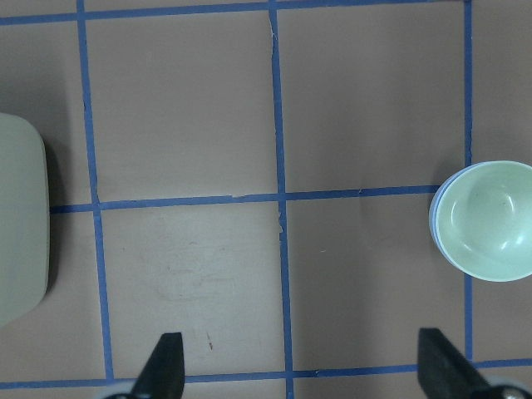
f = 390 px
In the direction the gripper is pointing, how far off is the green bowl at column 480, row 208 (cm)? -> Approx. 33.3 cm.
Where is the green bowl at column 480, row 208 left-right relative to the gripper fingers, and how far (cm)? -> Right by 25.4 cm.
